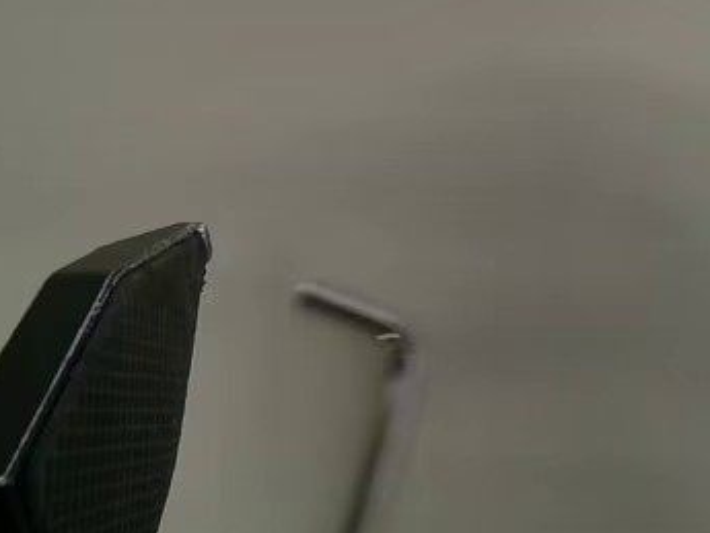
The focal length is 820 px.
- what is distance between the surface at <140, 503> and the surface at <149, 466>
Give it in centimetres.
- 0.4 cm
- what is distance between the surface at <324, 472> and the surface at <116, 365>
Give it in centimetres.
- 8.0 cm
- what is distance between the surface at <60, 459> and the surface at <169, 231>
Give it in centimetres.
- 3.6 cm
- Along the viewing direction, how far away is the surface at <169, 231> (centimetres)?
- 9.5 cm
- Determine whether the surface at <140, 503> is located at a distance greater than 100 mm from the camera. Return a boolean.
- false
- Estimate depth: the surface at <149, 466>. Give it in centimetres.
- 8.1 cm
